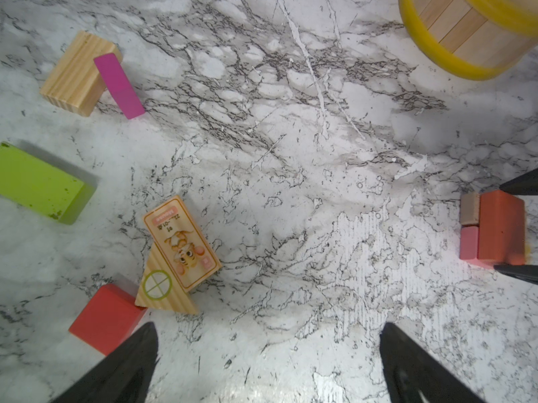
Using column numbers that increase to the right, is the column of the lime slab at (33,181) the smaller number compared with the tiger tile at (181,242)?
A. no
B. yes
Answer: B. yes
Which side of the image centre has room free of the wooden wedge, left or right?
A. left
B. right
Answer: B. right
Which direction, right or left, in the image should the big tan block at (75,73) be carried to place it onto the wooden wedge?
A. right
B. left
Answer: A. right
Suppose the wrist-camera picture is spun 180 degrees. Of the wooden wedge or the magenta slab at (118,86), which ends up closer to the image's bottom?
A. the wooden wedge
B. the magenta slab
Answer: B. the magenta slab
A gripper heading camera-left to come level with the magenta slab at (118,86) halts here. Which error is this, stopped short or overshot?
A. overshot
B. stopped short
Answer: B. stopped short
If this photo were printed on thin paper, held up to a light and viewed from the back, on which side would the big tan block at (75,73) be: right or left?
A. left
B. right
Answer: B. right
